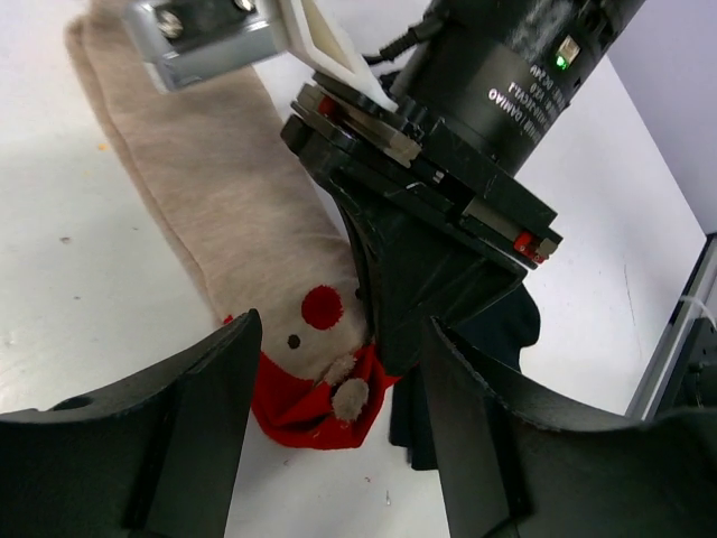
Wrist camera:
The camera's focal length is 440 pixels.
The spot at pixel x=466, y=388 appears at a camera distance of 88 millimeters.
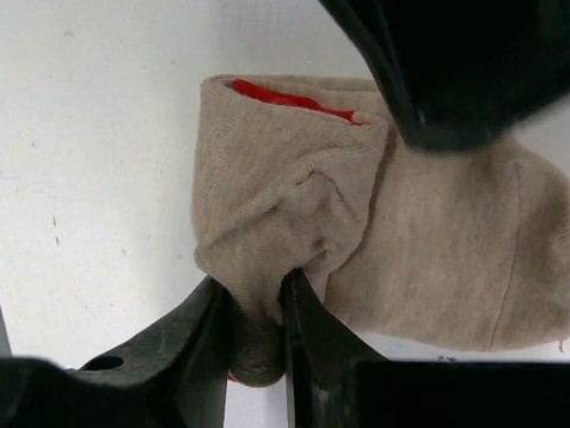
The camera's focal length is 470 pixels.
The spot at pixel x=63, y=123 appears at a camera distance of 158 millimeters.
